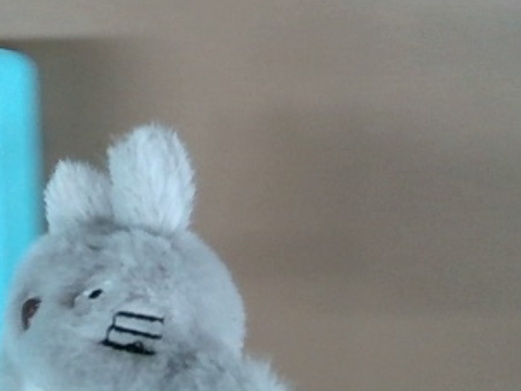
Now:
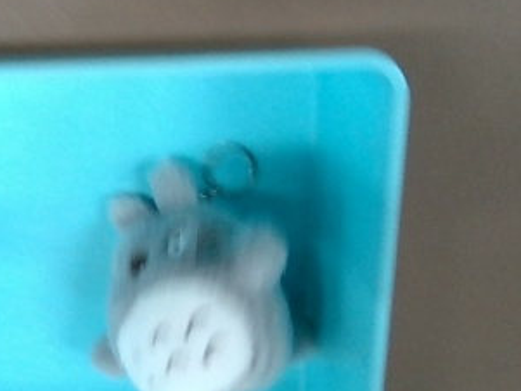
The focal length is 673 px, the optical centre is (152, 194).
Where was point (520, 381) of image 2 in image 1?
hidden
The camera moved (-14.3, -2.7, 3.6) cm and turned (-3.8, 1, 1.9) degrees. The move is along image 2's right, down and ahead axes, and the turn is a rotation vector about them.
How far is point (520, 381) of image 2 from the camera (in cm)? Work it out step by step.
Same point in image 1: hidden, so can't triangulate
Depth ≈ 35.4 cm
